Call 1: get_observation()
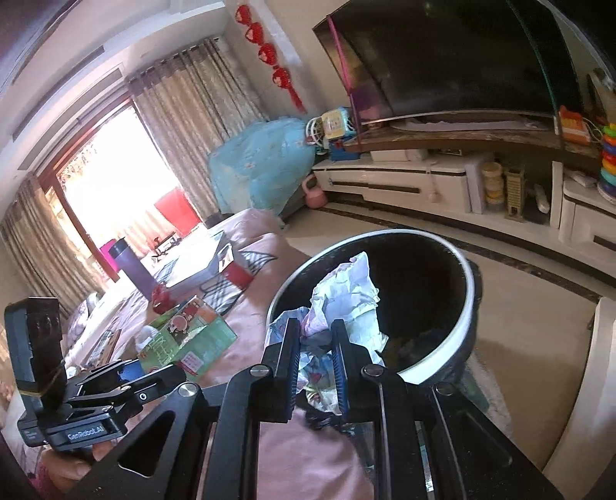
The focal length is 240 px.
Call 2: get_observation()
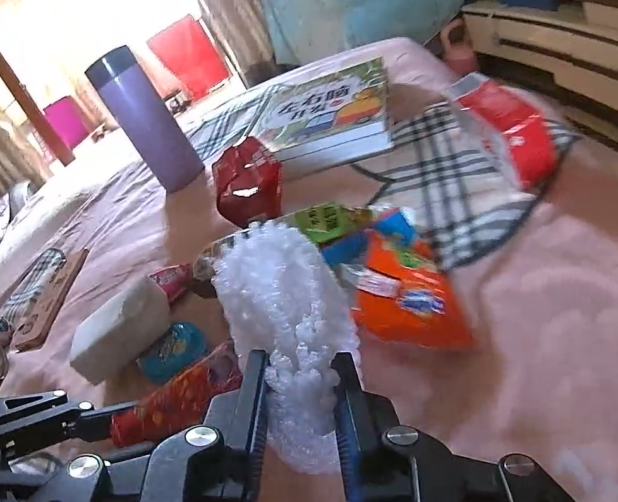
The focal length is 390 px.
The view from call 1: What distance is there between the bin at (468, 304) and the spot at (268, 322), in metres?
0.183

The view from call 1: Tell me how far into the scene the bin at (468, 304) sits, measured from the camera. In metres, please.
0.148

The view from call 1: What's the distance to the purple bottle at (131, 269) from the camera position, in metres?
0.517

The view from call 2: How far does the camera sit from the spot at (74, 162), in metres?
1.968

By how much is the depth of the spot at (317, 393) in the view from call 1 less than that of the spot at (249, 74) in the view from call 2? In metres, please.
2.083

